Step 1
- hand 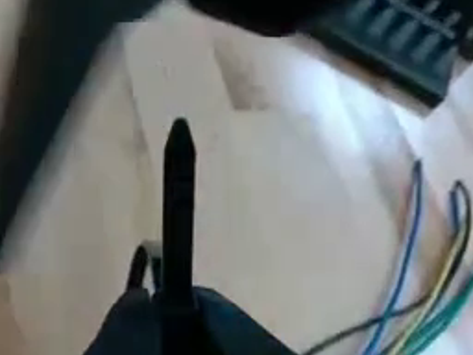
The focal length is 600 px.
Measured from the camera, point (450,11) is 35.6 centimeters away.
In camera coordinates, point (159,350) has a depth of 7.9 centimeters.
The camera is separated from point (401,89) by 33.0 centimeters.
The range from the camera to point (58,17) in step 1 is 8.8 centimeters.
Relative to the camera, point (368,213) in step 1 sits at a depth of 27.8 centimeters.
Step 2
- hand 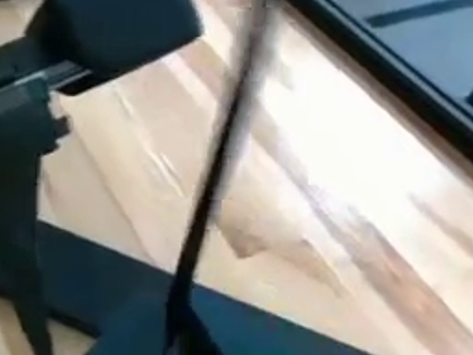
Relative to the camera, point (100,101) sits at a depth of 41.9 centimeters.
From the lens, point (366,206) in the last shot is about 39.4 centimeters away.
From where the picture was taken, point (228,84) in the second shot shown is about 45.8 centimeters away.
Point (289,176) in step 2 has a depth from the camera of 39.9 centimeters.
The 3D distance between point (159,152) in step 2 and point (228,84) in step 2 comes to 9.3 centimeters.
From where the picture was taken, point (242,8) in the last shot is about 53.5 centimeters away.
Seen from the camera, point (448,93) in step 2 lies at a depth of 46.3 centimeters.
